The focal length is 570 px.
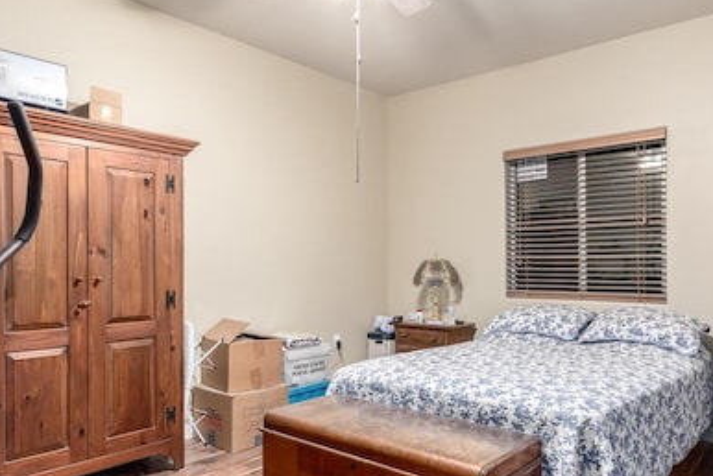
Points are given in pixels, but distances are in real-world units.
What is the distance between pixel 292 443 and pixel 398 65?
3.24 m

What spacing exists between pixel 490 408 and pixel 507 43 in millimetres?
2869

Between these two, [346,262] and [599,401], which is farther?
[346,262]

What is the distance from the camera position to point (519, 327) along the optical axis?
12.9 ft

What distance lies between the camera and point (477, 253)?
480 cm

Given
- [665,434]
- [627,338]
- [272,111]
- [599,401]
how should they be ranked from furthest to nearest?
1. [272,111]
2. [627,338]
3. [665,434]
4. [599,401]

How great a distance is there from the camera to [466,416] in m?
2.33

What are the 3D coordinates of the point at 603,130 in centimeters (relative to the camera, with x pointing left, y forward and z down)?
(-179, 412, -78)

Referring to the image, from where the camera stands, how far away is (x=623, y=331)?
3.46 m

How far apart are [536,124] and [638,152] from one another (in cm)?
81

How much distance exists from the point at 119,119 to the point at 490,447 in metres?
2.52

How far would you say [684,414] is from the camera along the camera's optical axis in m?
2.78

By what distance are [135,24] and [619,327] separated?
11.6ft

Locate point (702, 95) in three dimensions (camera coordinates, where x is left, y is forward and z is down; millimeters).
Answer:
(-2260, 3685, -929)

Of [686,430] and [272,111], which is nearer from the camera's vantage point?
[686,430]

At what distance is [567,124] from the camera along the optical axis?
169 inches

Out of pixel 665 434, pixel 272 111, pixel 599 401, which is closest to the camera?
pixel 599 401

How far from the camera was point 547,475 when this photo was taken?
80.2 inches

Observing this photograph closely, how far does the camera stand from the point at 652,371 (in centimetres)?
270

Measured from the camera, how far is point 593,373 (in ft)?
8.58

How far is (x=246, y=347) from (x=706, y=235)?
3.05 meters

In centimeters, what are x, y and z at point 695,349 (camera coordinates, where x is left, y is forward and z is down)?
(-196, 319, 65)
